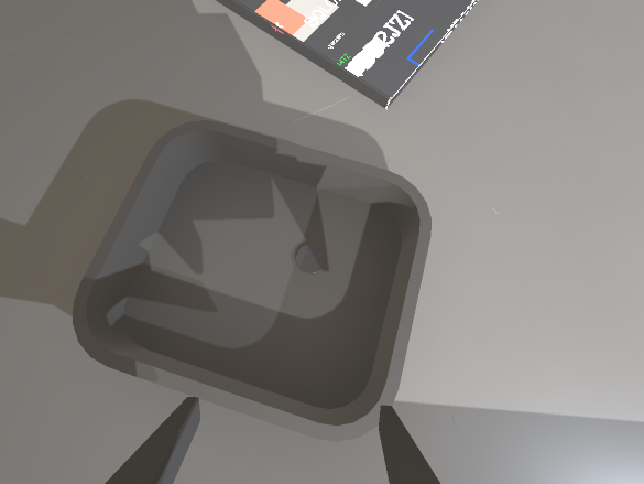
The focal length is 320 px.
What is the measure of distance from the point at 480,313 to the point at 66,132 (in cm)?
29.1

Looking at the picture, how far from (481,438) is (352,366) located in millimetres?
77

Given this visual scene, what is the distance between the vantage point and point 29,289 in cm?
17.9

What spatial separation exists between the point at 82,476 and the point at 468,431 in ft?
0.656

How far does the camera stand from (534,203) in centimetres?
21.3

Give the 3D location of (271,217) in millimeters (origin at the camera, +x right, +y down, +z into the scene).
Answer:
(-32, -15, 197)

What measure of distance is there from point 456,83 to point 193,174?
200mm

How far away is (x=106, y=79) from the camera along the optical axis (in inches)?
8.73

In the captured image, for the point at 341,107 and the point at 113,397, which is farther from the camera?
the point at 341,107

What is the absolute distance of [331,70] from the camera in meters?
0.230

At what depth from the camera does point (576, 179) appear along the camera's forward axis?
220 millimetres

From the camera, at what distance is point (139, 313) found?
0.176 metres

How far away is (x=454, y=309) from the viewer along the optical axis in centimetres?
19.0

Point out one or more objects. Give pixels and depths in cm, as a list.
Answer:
- tray (241, 289): 18.3 cm

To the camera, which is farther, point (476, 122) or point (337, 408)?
point (476, 122)

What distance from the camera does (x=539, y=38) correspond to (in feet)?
0.835

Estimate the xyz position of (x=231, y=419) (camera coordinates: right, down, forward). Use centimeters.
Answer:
(-4.8, 9.4, 16.7)
